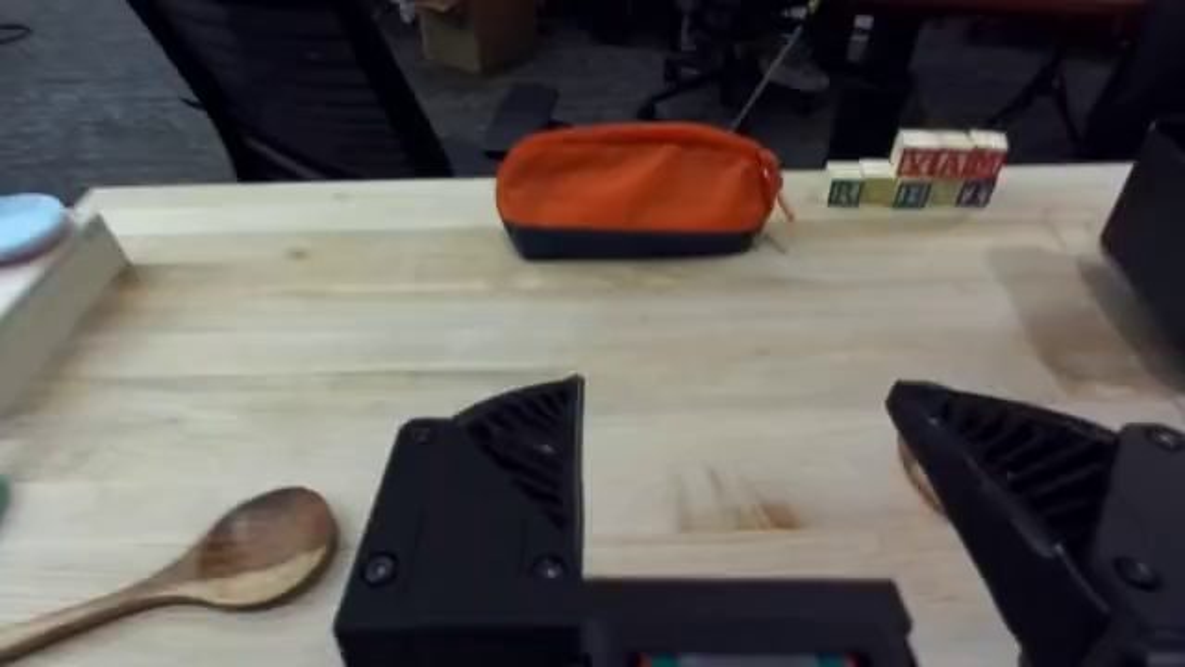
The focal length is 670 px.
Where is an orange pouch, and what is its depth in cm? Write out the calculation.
Location: (641, 186)
Edges: (495, 193), (782, 188)
Size in the image = √((782 - 495)² + (193 - 188)²) = 287 px
Physical size ≈ 23.9 cm
Depth = focal length × physical size / size in the image = 670 × 23.9 / 287 = 55.8 cm
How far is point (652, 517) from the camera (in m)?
0.404
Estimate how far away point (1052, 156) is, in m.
2.420
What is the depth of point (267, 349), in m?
0.512
